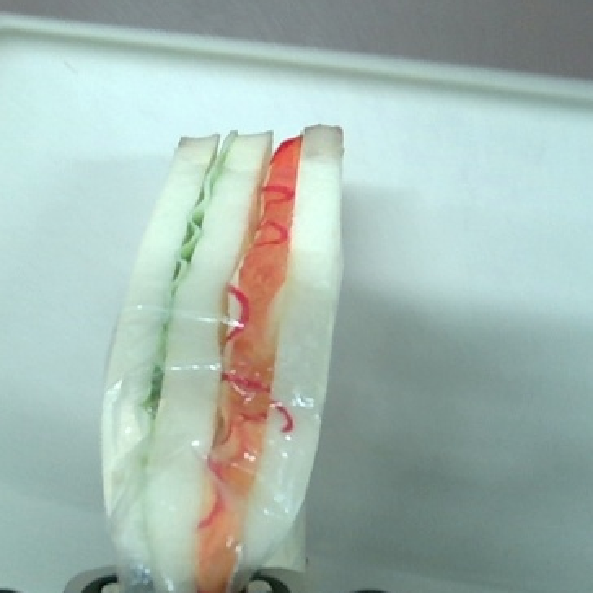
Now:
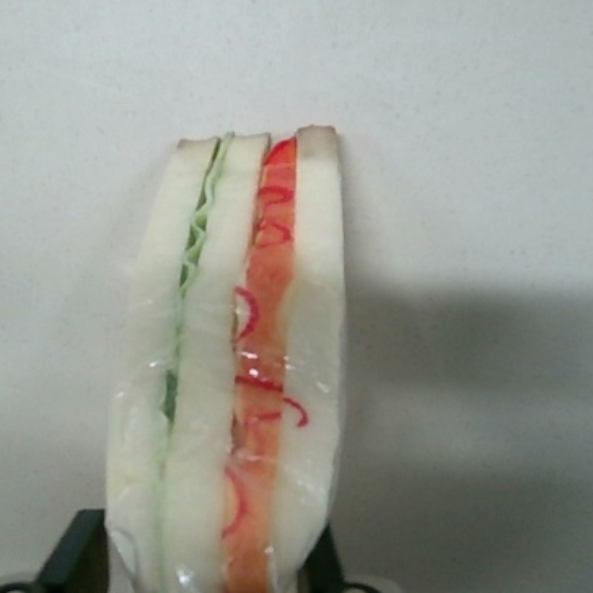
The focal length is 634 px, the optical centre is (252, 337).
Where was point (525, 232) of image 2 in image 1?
[590, 374]
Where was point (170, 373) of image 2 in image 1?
moved
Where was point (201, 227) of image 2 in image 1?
moved
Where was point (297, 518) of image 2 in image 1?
moved
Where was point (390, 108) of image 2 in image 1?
[503, 277]
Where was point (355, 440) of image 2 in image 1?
[443, 509]
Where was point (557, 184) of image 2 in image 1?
out of view
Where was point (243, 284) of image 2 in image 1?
moved
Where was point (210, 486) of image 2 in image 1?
moved
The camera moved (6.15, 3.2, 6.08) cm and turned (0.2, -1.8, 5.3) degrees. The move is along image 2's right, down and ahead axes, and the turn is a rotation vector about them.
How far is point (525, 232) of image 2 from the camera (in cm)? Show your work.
Match in image 1: (590, 374)
Lens distortion: small
Without the rotation = (590, 374) rotated by (-0.2, 1.8, -5.3) degrees = (618, 344)
Shift in y = 344 - 232 = 112 px
Pixels from centre = 344 - 337 = 7 px
Depth = (focal length * move down - pixels from centre * move ahead) / shift = (634 * 3.2 - 7 * 6.08) / 112 = (2028.8 - 42.56) / 112 = 1986.24 / 112 = 17.7 cm
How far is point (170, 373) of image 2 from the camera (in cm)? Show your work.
Match in image 1: it moved, so can't triangulate
Depth by eye ~ 13.8 cm
